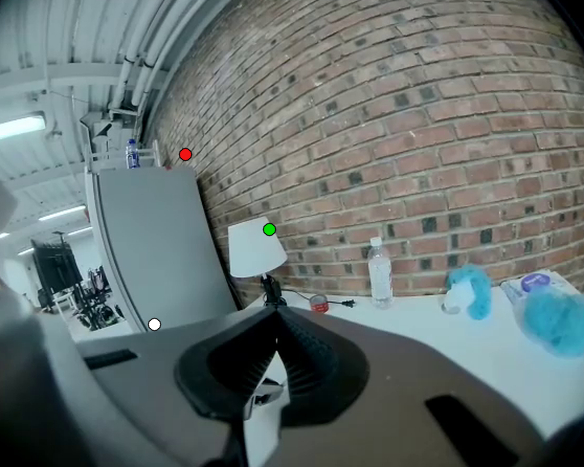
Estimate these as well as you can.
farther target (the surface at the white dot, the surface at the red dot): The surface at the red dot
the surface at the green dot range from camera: 529 millimetres
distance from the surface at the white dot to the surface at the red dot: 1028 millimetres
